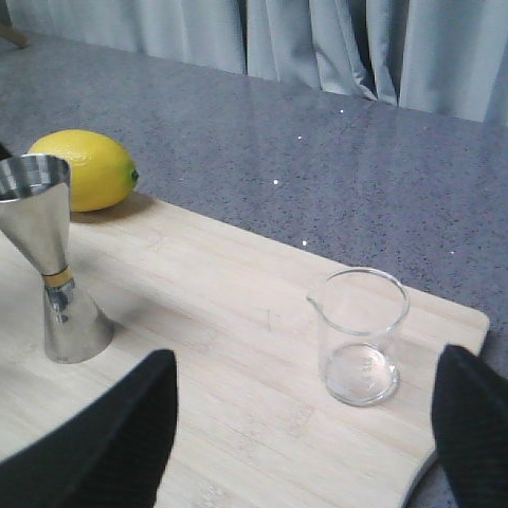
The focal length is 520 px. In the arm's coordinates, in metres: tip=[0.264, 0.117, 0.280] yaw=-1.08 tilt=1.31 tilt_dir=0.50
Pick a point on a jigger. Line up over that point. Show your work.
Jigger: pixel (23, 193)
Where the gripper would land: below the image
Error right in the image ≈ -0.147 m
Error up in the image ≈ 0.158 m
Image right, in the arm's axes = (cos(yaw), sin(yaw)) = (cos(-1.08), sin(-1.08)) = (0.471, -0.882)
Image up, in the arm's axes = (-sin(yaw), cos(yaw)) = (0.882, 0.471)
Move = error right × image right + error up × image up = -0.147 × (0.471, -0.882) + 0.158 × (0.882, 0.471) = (0.070, 0.204) m
Goal = tip + move = (0.264, 0.117) + (0.070, 0.204) = (0.334, 0.321) m
Length of the move = √(0.070² + 0.204²) = 0.216 m
Lined up already (within 0.02 m)? 0.216 ≥ 0.02, so no
